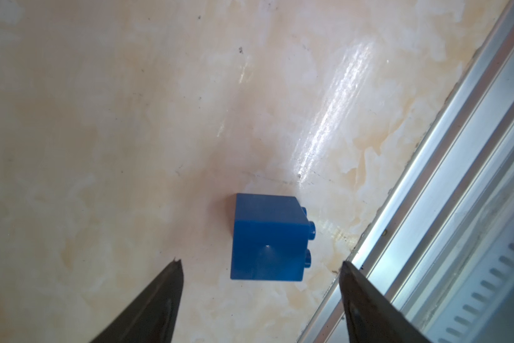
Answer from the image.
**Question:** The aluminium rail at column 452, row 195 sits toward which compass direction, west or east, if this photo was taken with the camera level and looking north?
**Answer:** east

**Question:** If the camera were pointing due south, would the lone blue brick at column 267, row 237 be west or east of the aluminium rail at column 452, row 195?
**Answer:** east

